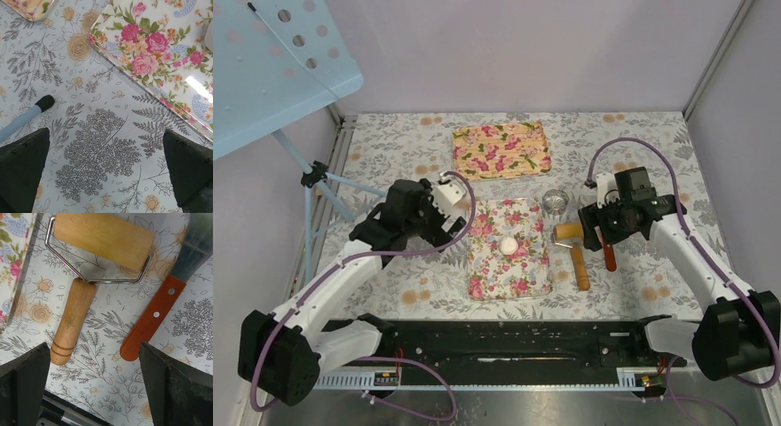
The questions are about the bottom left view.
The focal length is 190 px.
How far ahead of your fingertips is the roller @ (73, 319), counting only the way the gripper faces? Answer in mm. Close to 65 millimetres.
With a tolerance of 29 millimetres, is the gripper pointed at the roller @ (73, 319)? no
